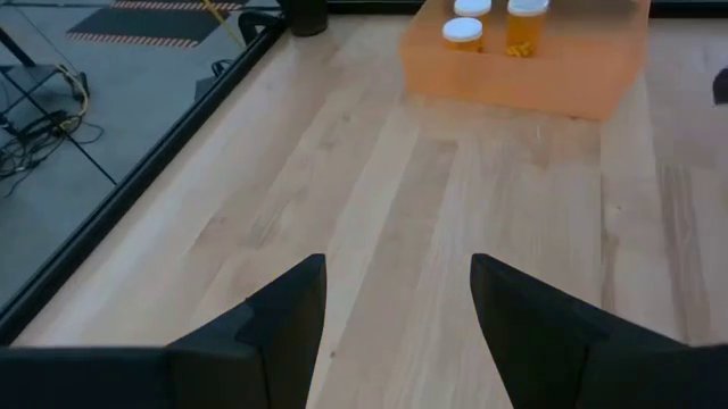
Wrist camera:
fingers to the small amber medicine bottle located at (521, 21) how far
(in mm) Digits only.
441
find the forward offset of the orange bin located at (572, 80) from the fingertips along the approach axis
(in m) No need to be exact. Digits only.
0.30
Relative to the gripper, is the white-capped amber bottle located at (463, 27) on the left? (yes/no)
No.
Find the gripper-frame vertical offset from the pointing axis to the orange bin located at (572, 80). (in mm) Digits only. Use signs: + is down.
-51
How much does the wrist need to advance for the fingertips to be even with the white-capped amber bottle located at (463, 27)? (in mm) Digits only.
376
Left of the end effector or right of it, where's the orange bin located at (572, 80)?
right
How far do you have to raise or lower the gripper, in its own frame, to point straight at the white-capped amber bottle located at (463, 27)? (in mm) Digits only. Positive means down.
-107
